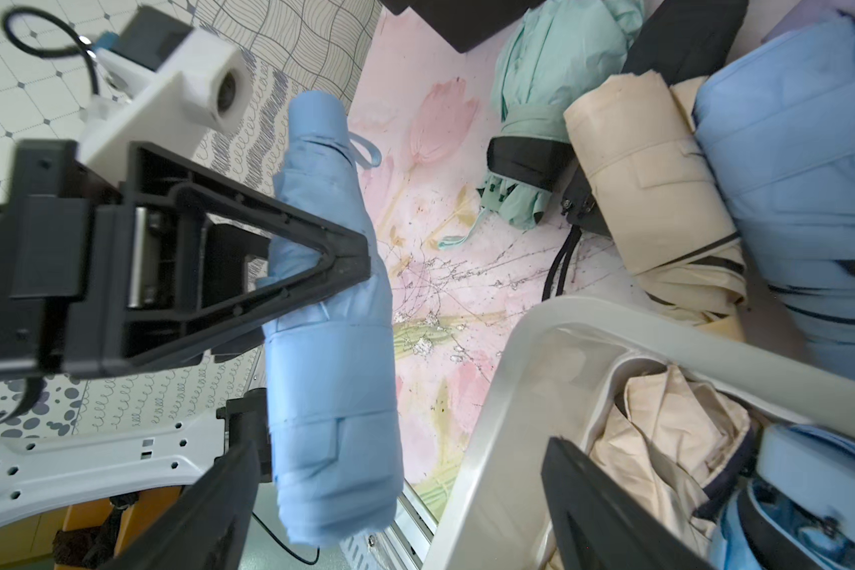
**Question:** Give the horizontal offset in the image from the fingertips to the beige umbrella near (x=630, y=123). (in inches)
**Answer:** 5 in right

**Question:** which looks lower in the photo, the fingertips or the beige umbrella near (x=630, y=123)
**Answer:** the fingertips

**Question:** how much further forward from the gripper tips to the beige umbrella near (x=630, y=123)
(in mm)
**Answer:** around 137 mm

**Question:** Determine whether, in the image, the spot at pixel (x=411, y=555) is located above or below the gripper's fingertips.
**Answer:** below

